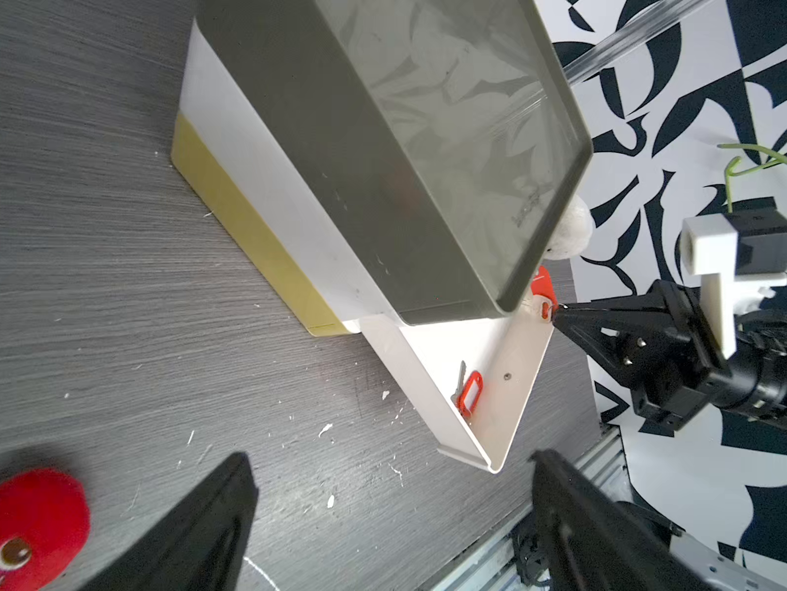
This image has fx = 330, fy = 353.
<question>What's the left/right, up/down, in/out move that gets the jaws onto the red plush toy at pixel (2, 526) (cm)? Round it. Reply in plain English.</question>
<answer>20 cm to the left, 9 cm down and 4 cm forward to get there.</answer>
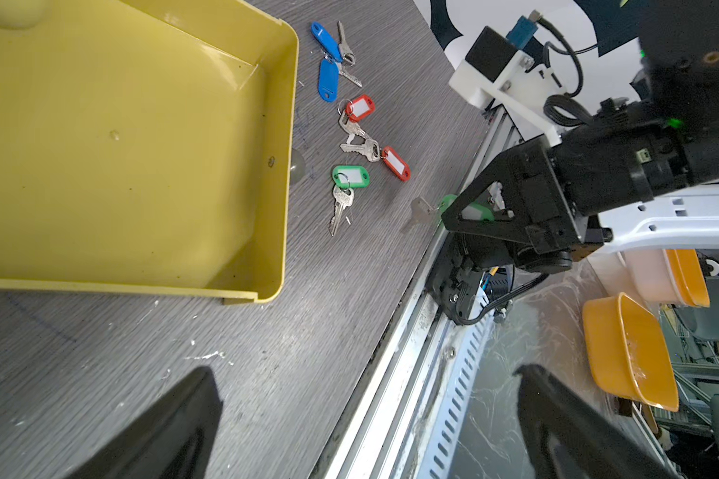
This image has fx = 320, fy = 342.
<question>What's the left/right, up/down, in/out move that gets the jaws onto the shallow yellow plastic drawer at pixel (284, 127) (cm)? Round it. Reply in plain English.</question>
<answer>6 cm to the left, 3 cm up and 18 cm forward to get there.</answer>
